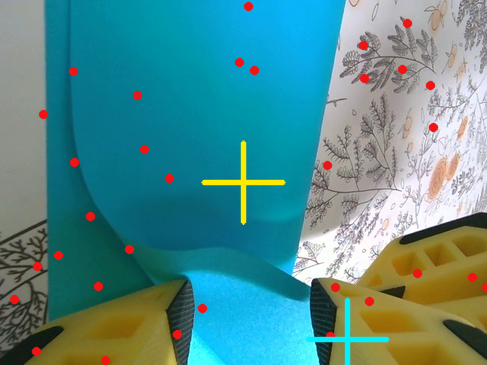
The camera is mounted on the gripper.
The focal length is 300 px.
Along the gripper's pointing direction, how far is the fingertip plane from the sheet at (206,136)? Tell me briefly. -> 1.7 cm along the approach axis.
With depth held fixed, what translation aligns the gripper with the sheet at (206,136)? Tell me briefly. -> 1.4 cm to the left and 4.6 cm up should do it.
